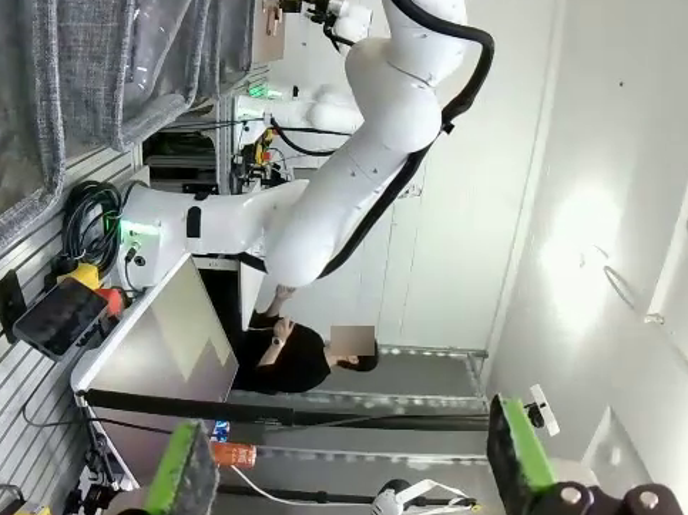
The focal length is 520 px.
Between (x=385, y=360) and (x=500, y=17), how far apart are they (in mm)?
3156

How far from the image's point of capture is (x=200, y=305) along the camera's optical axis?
1.245 meters

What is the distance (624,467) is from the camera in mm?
2217

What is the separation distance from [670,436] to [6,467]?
242.5cm

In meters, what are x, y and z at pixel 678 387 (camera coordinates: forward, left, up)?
(1.891, -1.498, -0.557)

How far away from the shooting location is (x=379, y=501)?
57.41 inches

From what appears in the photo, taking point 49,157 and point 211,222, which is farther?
point 211,222

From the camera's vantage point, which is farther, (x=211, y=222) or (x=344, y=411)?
(x=211, y=222)

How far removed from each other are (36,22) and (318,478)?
349.5 cm

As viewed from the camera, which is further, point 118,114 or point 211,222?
point 211,222

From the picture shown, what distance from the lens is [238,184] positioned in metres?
2.216

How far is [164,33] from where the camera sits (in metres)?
0.577

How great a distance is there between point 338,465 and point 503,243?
2.248m

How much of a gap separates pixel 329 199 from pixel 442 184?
3.317 metres

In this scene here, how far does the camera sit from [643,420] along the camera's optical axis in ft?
7.002

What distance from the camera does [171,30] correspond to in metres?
0.579

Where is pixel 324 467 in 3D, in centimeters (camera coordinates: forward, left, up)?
(342.9, 13.7, -148.9)

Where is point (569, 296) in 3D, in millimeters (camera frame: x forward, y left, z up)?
(3141, -1479, -243)

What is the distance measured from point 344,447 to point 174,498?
3.764m

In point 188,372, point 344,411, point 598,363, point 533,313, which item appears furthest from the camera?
point 533,313

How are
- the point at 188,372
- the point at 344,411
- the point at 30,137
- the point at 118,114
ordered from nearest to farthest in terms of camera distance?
the point at 30,137
the point at 118,114
the point at 344,411
the point at 188,372

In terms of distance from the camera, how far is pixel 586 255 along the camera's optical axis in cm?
294.6

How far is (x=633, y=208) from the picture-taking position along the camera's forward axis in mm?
2418
